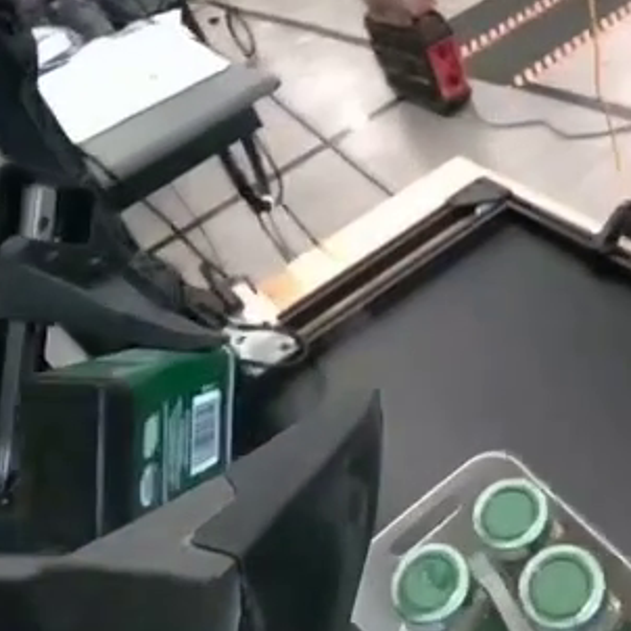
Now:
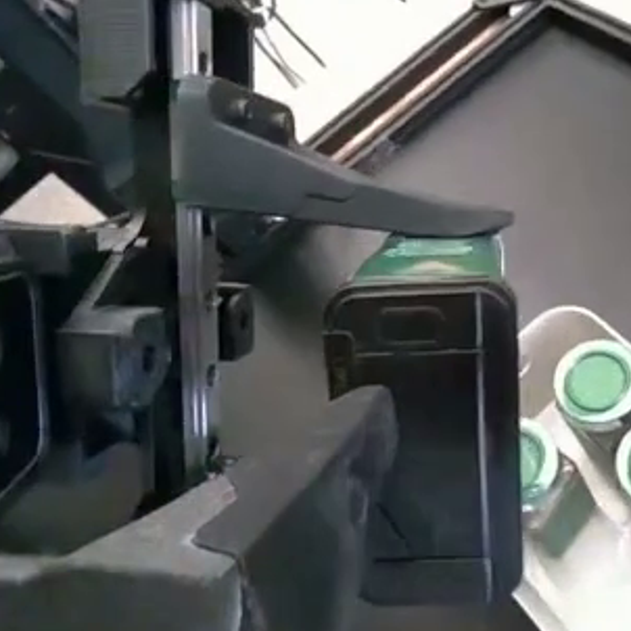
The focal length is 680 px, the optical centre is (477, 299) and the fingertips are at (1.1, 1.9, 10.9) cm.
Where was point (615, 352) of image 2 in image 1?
[527, 488]
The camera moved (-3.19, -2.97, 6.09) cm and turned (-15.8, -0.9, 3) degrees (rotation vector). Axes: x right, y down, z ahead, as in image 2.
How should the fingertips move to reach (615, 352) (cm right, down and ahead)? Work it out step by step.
In image 1: (527, 488)
Lens distortion: small
With the camera's turn undone = (527, 488) rotated by (15.8, 0.9, -3) degrees = (540, 293)
Shift in x = 540 - 615 = -75 px
Pixels from centre = 540 - 477 = 63 px
Depth = (focal length · move right - pixels from centre · move ahead) / shift = (680 · (-3.19) - 63 · 6.09) / (-75) = (-2169.2 - 383.67) / (-75) = -2552.87 / (-75) = 34.0 cm
Right of the camera = (x - centre x) · depth / focal length = (615 - 477) · 34.0 / 680 = 6.9 cm
Down from the camera = (y - centre y) · depth / focal length = (352 - 299) · 34.0 / 680 = 2.6 cm
Offset = (right, down, depth) - fingertips = (6.9, 2.6, 34.0) - (1.1, 1.9, 10.9) = (5.8, 0.7, 23.1) cm
Between the fingers? no
